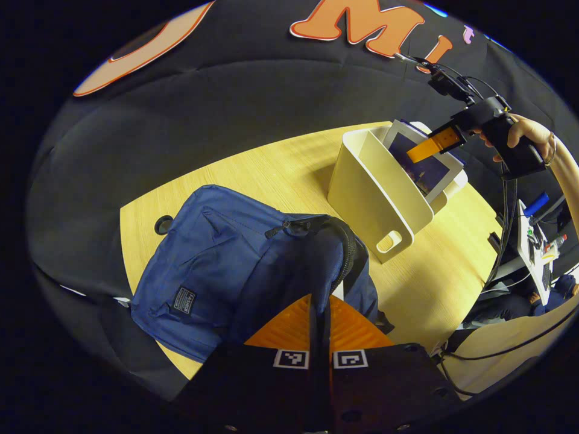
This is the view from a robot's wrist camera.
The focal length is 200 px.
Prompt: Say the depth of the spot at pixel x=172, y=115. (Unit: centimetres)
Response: 29.0 cm

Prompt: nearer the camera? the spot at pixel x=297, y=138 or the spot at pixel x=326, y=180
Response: the spot at pixel x=326, y=180

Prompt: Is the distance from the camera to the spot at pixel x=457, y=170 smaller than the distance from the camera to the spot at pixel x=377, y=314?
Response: yep

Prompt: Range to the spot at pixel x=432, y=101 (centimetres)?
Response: 65.1 cm

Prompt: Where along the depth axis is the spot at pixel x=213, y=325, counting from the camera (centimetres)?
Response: 22.7 cm

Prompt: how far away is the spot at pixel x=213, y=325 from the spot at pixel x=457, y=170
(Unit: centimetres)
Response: 49.4 cm

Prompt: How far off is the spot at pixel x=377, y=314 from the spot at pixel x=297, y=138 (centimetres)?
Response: 60.7 cm

